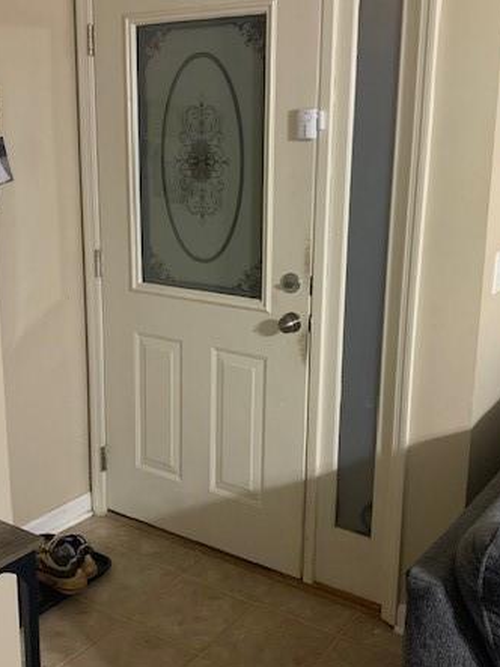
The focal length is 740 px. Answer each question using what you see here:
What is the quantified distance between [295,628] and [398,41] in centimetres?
178

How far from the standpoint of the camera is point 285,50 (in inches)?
86.8

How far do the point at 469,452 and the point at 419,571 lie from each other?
88 cm

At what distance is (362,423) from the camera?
2.35 metres

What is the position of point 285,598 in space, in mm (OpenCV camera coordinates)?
(118, 883, 2509)

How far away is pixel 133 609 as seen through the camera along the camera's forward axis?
96.2 inches

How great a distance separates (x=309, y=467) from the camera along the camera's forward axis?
8.06 ft

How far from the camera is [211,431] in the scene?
8.73 feet

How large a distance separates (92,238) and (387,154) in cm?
118

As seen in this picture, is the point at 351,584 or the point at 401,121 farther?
the point at 351,584

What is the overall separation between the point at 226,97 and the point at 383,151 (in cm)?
58

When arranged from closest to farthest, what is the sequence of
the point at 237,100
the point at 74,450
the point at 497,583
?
the point at 497,583, the point at 237,100, the point at 74,450

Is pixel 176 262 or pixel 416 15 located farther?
pixel 176 262

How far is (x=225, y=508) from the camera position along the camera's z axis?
8.83 ft

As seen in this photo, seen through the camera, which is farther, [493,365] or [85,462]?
[85,462]

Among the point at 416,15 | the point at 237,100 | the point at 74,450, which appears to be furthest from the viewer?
the point at 74,450

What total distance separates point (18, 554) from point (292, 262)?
51.6 inches

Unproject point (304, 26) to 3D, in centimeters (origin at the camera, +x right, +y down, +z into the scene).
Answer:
(16, -90, 215)

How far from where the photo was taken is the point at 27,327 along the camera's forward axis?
264 cm

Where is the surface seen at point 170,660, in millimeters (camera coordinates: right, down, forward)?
(-232, 958, 2217)

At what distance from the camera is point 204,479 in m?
2.73

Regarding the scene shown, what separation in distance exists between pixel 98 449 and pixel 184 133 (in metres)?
1.27

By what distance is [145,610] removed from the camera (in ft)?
7.99
